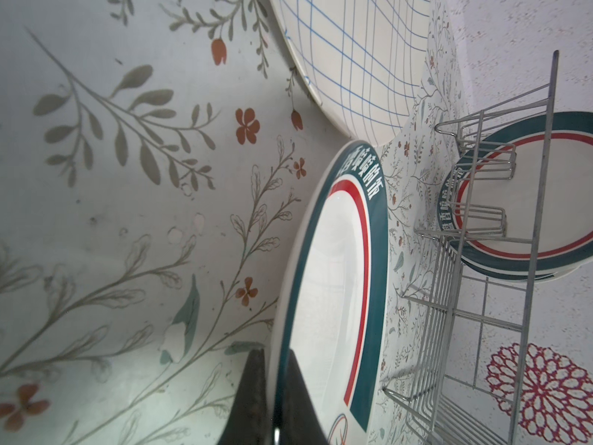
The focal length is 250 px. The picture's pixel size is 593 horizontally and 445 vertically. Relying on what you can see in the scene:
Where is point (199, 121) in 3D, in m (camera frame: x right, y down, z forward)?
(-0.040, -0.039, 0.100)

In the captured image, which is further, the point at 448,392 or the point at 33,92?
the point at 448,392

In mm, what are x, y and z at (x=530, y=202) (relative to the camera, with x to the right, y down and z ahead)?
(288, -24, 336)

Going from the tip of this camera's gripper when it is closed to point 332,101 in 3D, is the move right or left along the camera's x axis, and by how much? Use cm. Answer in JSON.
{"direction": "right", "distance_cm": 3.0}

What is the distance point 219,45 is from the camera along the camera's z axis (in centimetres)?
10.3

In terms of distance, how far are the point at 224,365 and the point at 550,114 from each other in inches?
14.57

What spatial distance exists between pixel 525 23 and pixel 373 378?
55.3 cm

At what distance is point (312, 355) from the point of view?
15.6cm

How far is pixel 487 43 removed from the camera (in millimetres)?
468

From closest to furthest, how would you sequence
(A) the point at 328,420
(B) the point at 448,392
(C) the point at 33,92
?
(C) the point at 33,92, (A) the point at 328,420, (B) the point at 448,392

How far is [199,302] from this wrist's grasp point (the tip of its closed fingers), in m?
0.040

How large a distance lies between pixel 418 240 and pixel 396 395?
19.0 centimetres

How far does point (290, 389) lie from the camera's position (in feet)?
0.232

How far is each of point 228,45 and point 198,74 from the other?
0.070 ft

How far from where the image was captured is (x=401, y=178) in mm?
290

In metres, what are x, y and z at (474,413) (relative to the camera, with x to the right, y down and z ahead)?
(0.415, 0.418, 0.626)

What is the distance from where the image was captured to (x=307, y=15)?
138mm

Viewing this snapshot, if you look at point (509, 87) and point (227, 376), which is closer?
point (227, 376)

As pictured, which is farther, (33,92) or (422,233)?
(422,233)

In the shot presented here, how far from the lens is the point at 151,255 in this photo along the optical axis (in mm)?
90

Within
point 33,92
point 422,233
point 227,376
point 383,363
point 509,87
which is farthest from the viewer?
point 509,87

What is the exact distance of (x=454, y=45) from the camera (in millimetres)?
418

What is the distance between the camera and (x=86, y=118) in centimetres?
7.1

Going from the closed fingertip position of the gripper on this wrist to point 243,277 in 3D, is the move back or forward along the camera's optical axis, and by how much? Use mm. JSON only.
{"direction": "forward", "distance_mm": 29}

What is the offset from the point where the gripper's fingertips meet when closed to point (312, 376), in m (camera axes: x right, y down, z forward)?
(0.018, 0.040, 0.062)

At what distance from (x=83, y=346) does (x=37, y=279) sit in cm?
2.5

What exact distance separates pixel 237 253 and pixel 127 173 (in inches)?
2.25
